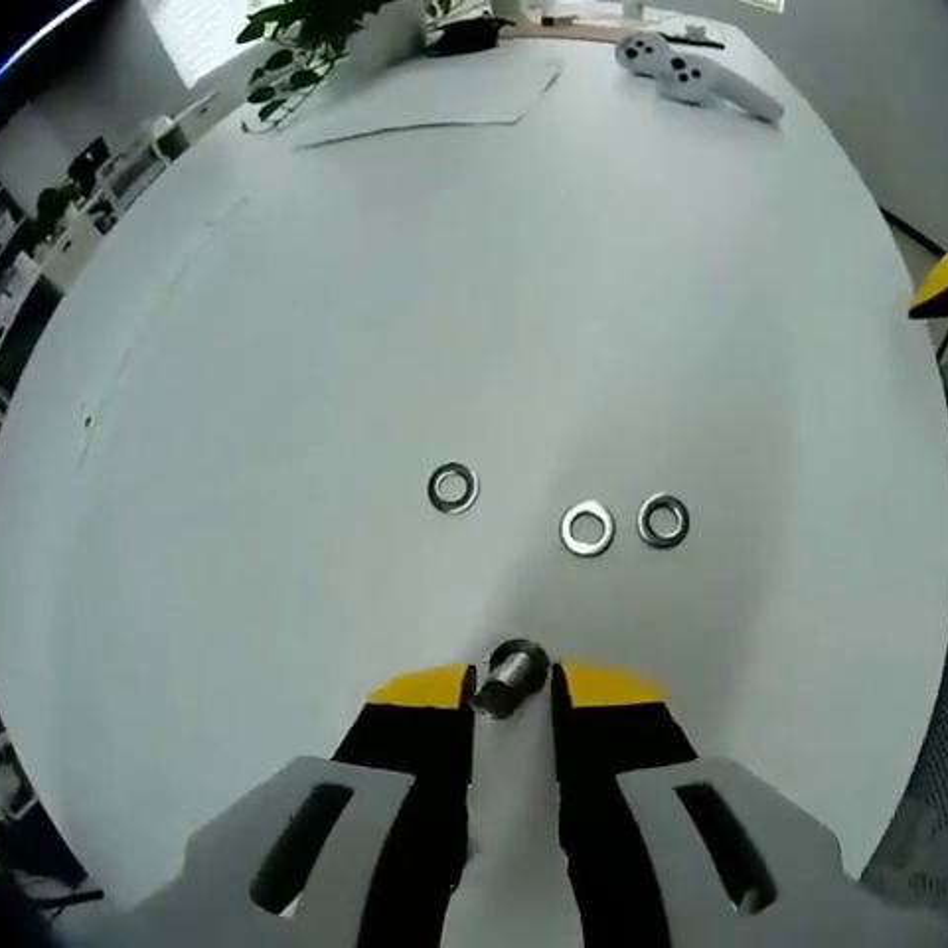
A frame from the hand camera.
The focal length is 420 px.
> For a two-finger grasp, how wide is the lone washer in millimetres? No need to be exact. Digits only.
20
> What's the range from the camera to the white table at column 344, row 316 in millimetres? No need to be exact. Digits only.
193
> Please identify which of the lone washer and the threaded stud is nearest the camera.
threaded stud
